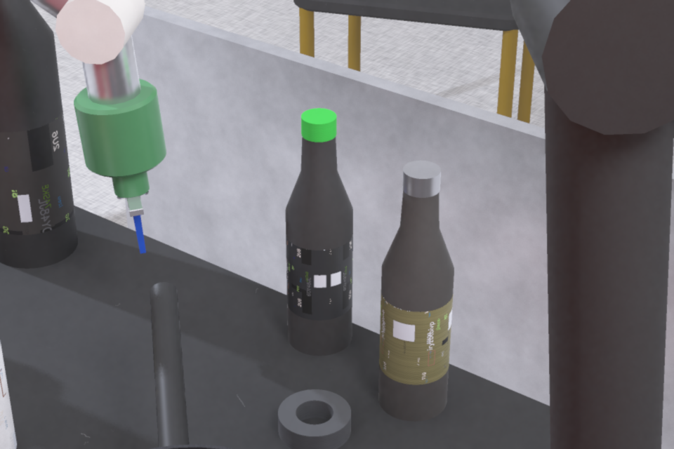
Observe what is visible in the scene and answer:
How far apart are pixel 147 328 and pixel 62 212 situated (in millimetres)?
166

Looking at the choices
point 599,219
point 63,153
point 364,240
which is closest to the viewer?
point 599,219

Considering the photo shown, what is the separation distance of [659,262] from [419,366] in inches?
22.84

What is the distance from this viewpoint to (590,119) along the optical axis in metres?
0.494

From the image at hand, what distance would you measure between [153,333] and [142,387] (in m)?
0.165

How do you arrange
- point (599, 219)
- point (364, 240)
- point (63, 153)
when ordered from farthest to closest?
point (364, 240) → point (63, 153) → point (599, 219)

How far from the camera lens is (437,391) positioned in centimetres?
114.0

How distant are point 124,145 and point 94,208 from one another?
159.8cm

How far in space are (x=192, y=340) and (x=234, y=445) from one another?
0.155 meters

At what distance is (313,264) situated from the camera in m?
1.176

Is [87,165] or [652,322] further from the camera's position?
[87,165]

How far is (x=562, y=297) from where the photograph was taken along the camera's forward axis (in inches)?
22.23

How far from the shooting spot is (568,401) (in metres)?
0.592

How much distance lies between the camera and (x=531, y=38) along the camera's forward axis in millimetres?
498

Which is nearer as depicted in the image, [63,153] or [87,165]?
[87,165]

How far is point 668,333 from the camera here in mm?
1303

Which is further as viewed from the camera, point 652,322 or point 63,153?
point 63,153

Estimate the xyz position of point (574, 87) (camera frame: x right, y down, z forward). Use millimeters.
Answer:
(86, -50, 487)

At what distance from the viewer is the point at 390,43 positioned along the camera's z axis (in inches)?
133.74

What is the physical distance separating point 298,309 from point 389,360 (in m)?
0.119

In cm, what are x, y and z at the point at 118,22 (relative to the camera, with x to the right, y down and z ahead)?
(-17.6, -16.3, 107.4)

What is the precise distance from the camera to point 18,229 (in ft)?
4.352

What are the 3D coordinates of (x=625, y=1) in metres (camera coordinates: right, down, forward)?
(0.102, -0.078, 0.471)
